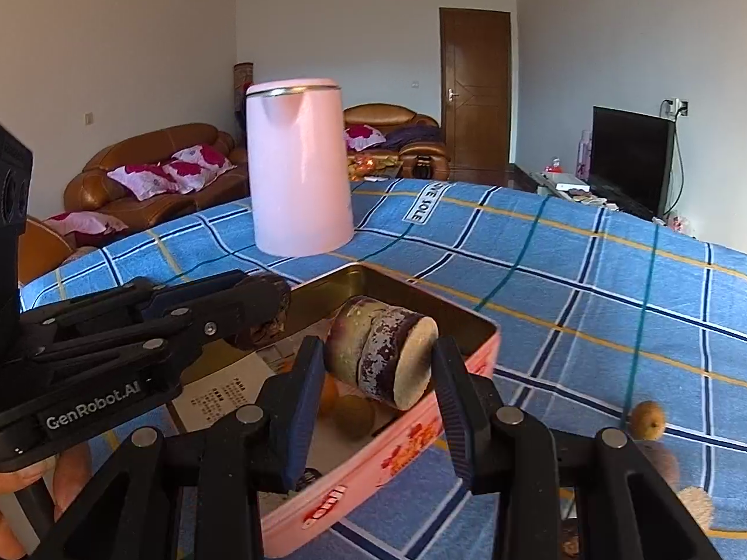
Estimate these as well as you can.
Q: Depth estimate for the pink canister at x=298, y=173, please.
A: roughly 408 mm
Q: Is the pink tin box at x=334, y=495 or the blue checked cloth at x=613, y=310 the nearer one?
A: the pink tin box
Q: What's the actual width across the pink canister at x=298, y=173?
A: roughly 123 mm
